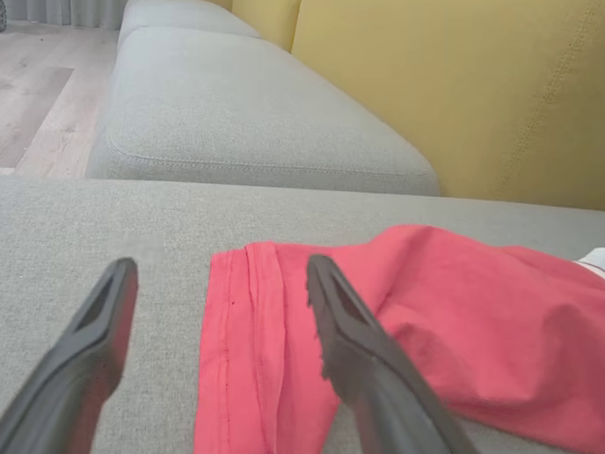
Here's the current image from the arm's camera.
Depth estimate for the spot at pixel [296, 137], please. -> Close to 69 cm.
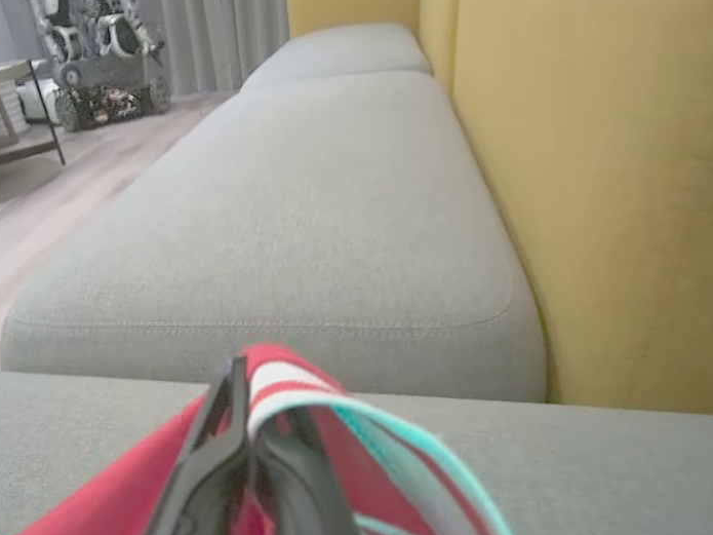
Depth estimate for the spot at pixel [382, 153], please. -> Close to 76 cm.
